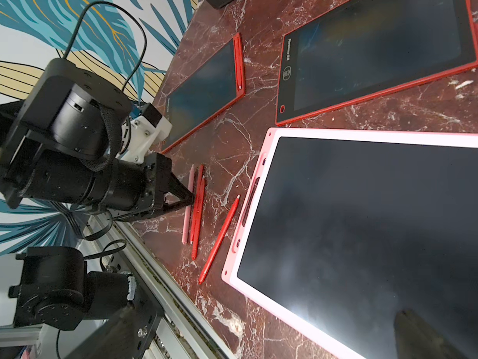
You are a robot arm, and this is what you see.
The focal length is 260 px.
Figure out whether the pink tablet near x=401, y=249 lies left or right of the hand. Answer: right
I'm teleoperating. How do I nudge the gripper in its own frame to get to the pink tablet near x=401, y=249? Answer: right by 4.3 inches, down by 2.3 inches and forward by 4.0 inches
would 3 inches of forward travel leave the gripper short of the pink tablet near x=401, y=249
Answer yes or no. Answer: yes
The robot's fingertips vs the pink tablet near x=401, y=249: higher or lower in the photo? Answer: lower
